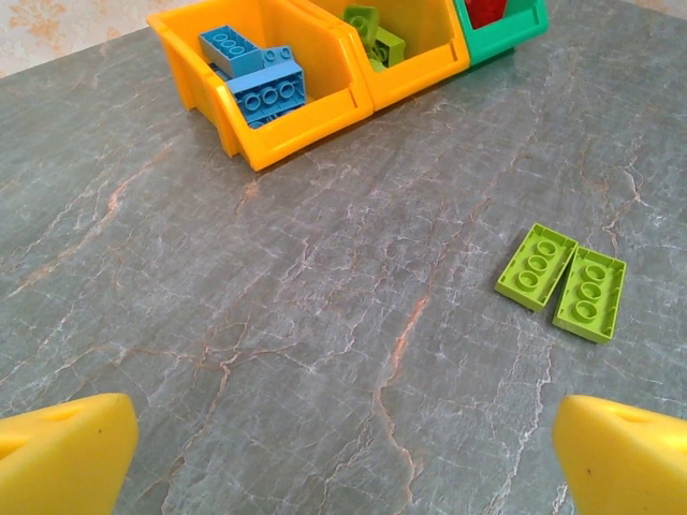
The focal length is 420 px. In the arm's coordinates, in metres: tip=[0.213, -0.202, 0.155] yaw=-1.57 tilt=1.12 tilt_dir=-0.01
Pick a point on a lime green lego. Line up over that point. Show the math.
Lime green lego: pixel (590, 297)
Going straight down, the gripper lands at: (345, 511)
Error right in the picture ≈ 0.157 m
Error up in the picture ≈ 0.114 m
Picture right, in the arm's axes = (cos(yaw), sin(yaw)) = (cos(-1.57), sin(-1.57)) = (0.001, -1.000)
Picture up, in the arm's axes = (-sin(yaw), cos(yaw)) = (1.000, 0.001)
Move = error right · picture right + error up · picture up = 0.157 · (0.001, -1.000) + 0.114 · (1.000, 0.001) = (0.114, -0.157) m
Goal = tip + move = (0.213, -0.202) + (0.114, -0.157) = (0.327, -0.359) m
Length of the move = √(0.114² + (-0.157)²) = 0.194 m
Already lined up (within 0.02 m)? 0.194 ≥ 0.02, so no
